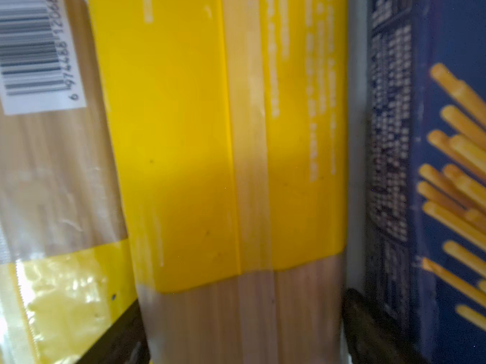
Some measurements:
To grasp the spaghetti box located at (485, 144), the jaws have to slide right.
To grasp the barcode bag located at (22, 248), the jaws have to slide left.
